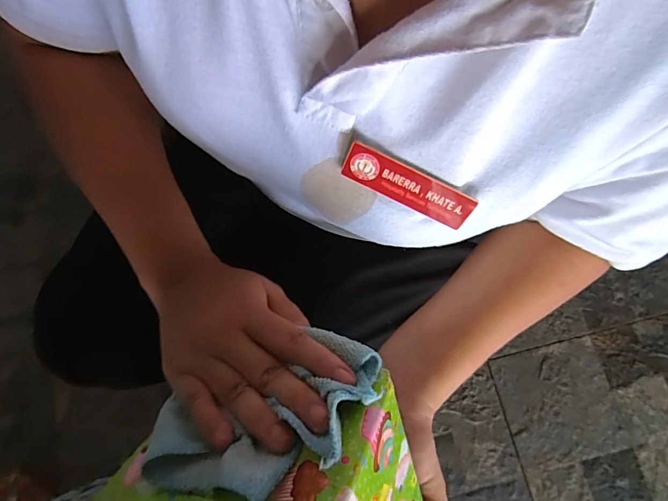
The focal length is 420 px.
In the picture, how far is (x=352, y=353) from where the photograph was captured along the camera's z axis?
22.1 cm

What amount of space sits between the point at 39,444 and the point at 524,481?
885 mm

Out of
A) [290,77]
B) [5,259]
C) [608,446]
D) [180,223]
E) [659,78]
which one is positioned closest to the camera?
[659,78]

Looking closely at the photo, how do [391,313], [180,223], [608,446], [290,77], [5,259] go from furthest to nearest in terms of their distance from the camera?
[5,259] > [608,446] > [391,313] > [180,223] > [290,77]

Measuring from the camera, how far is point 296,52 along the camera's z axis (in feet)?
0.622

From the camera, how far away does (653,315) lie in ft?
2.617

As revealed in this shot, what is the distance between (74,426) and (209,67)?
85.1 centimetres

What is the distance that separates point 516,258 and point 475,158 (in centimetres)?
13.2

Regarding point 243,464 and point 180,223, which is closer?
point 243,464

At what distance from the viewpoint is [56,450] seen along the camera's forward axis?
77.6 centimetres

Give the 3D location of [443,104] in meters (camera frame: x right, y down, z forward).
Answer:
(0.048, -0.064, 0.182)

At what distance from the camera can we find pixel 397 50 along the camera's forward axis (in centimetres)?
15.5

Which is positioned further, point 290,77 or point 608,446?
point 608,446

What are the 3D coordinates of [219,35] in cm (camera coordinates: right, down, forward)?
(-5.2, -9.8, 19.1)

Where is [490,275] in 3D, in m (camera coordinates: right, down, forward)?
(0.114, 0.019, 0.304)

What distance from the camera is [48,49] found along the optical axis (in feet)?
0.938

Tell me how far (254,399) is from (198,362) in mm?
43

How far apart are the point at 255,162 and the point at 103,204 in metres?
0.121

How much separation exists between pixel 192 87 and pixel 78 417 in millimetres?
831

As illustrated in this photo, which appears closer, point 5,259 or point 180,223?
point 180,223

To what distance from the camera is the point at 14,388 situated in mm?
795

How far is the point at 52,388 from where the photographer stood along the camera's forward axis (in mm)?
808

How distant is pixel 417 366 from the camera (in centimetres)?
29.3
